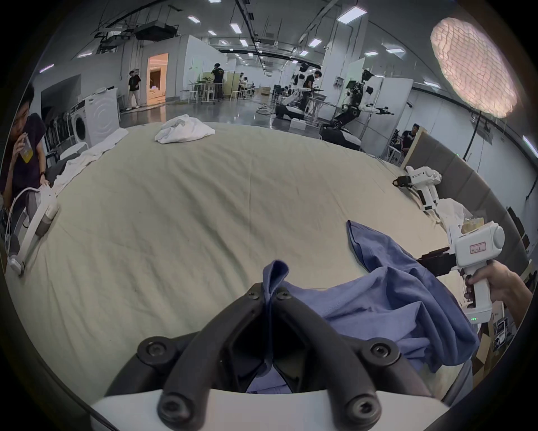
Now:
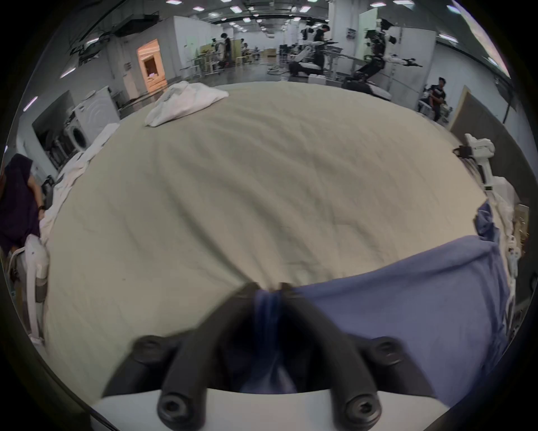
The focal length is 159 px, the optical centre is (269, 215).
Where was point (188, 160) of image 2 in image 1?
[188, 169]
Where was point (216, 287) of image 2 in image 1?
[197, 215]
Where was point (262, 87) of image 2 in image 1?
[239, 130]
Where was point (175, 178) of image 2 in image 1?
[181, 176]
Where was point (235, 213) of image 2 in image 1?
[210, 193]
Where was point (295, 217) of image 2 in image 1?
[236, 197]
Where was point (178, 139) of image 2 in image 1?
[181, 156]
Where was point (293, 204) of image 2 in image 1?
[236, 193]
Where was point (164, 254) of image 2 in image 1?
[173, 204]
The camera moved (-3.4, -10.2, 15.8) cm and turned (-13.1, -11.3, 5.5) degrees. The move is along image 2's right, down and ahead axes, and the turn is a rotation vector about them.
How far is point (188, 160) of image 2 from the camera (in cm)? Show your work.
In image 1: (188, 169)
Lens distortion: too large to triangulate
Depth ≈ 18.6 cm
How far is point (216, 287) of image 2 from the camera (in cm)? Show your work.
In image 1: (197, 215)
Lens distortion: too large to triangulate
Depth ≈ 10.5 cm
